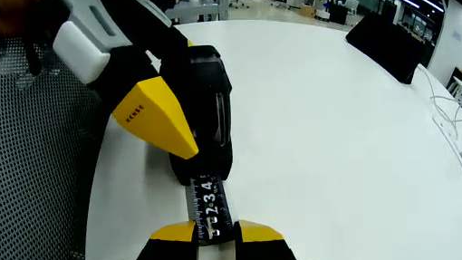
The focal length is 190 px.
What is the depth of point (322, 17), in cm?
304.2
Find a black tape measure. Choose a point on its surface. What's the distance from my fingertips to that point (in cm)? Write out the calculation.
Where the fingertips would meet: pixel (216, 220), depth ≈ 12.5 cm
Black tape measure: pixel (213, 217), depth ≈ 11.8 cm
Forward = object depth − fingertip depth = 11.8 − 12.5 = -0.7 cm
Right of the fingertips ≈ -0.3 cm
Down from the fingertips ≈ -0.5 cm
Straight-line distance = √(forward² + right² + down²) = √((-0.7)² + (-0.3)² + (-0.5)²) = 0.9 cm
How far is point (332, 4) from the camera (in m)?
2.938
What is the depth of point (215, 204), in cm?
12.5
